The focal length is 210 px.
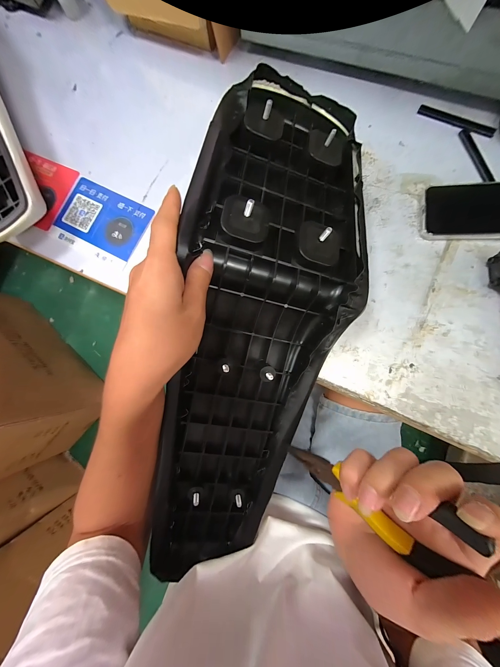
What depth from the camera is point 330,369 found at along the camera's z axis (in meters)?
0.308

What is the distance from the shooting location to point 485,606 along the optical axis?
0.382ft

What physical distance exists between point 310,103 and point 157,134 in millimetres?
290

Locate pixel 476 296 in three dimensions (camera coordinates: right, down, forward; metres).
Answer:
(0.316, -0.052, 0.298)

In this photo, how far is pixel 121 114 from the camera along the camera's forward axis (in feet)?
1.312

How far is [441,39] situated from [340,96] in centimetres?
12.4

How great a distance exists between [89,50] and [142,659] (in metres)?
0.872

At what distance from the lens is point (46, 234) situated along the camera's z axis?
14.73 inches

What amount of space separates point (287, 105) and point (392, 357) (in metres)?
0.365

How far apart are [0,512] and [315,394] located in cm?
126.8

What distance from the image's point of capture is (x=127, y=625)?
0.185 metres

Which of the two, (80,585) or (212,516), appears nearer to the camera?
(80,585)

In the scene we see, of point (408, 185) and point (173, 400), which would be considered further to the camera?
point (408, 185)

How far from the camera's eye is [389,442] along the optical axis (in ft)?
1.237

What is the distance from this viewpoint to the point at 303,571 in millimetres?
293

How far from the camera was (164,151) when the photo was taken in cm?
40.1

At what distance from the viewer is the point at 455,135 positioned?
0.320 m

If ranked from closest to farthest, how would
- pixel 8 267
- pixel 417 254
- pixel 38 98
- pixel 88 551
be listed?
pixel 88 551
pixel 417 254
pixel 38 98
pixel 8 267

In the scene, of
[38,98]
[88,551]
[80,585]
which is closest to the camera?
[80,585]

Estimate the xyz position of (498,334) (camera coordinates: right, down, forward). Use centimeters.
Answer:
(33.3, 0.2, 28.7)

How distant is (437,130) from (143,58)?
1.765ft

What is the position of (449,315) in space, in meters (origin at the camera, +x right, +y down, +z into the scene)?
(0.274, -0.024, 0.294)

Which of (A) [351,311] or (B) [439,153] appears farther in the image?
(B) [439,153]
